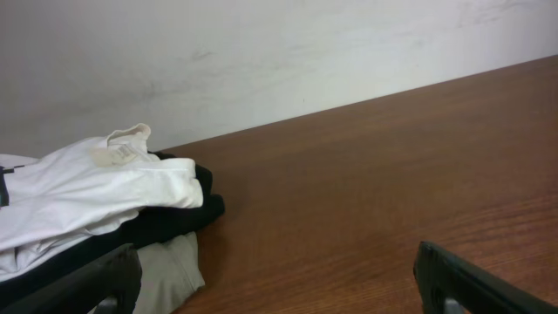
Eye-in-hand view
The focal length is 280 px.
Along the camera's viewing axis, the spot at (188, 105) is 59 centimeters out.
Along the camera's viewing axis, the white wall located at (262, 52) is 56 centimeters out.
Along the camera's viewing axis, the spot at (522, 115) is 47 centimeters out.
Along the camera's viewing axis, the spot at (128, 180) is 31 centimeters out.
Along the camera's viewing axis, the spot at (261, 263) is 31 centimeters out.
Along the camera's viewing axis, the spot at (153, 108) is 58 centimeters out.
